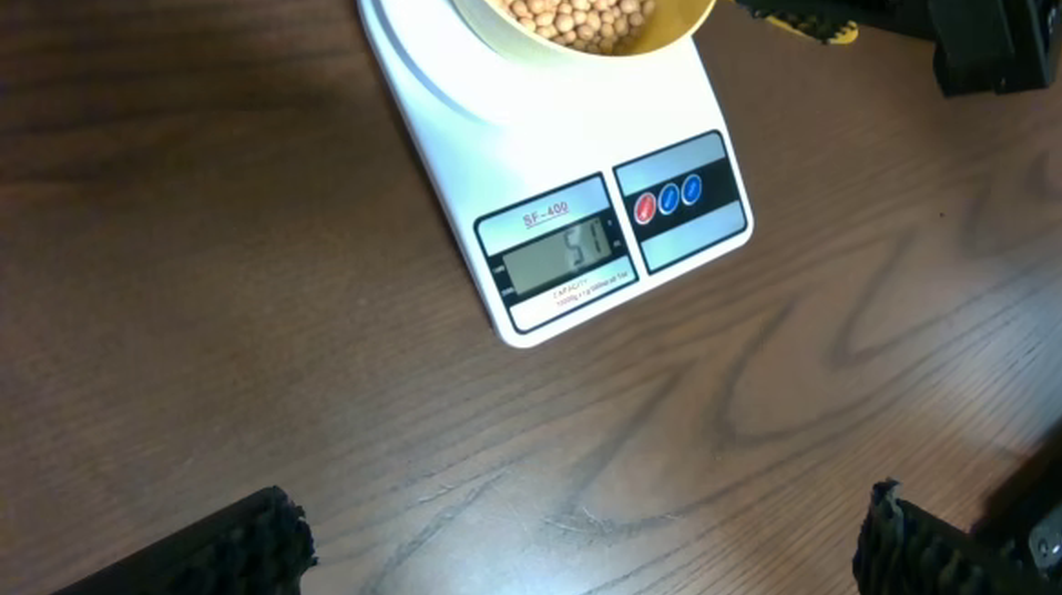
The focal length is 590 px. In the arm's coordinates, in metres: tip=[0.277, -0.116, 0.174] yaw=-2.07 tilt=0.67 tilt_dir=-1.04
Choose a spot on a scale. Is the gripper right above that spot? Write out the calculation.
Scale: at (580, 164)
Where the gripper would land: (430, 435)
Gap right in the image ≈ 0.060 m
Gap up in the image ≈ 0.125 m
Image right, in the arm's axes = (cos(yaw), sin(yaw)) = (cos(-2.07), sin(-2.07)) = (-0.479, -0.878)
Image up, in the arm's axes = (-sin(yaw), cos(yaw)) = (0.878, -0.479)
Move = gap right × image right + gap up × image up = 0.060 × (-0.479, -0.878) + 0.125 × (0.878, -0.479) = (0.081, -0.113) m
Target = tip + move = (0.277, -0.116) + (0.081, -0.113) = (0.358, -0.229) m
Length of the move = √(0.081² + (-0.113)²) = 0.139 m
Lined up (within 0.02 m)? 0.139 ≥ 0.02, so no
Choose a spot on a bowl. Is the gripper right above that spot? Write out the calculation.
Bowl: at (682, 22)
Where the gripper would land: (430, 435)
Gap right in the image ≈ 0.083 m
Gap up in the image ≈ 0.169 m
Image right, in the arm's axes = (cos(yaw), sin(yaw)) = (cos(-2.07), sin(-2.07)) = (-0.479, -0.878)
Image up, in the arm's axes = (-sin(yaw), cos(yaw)) = (0.878, -0.479)
Move = gap right × image right + gap up × image up = 0.083 × (-0.479, -0.878) + 0.169 × (0.878, -0.479) = (0.109, -0.154) m
Target = tip + move = (0.277, -0.116) + (0.109, -0.154) = (0.386, -0.270) m
Length of the move = √(0.109² + (-0.154)²) = 0.189 m
Lined up (within 0.02 m)? 0.189 ≥ 0.02, so no
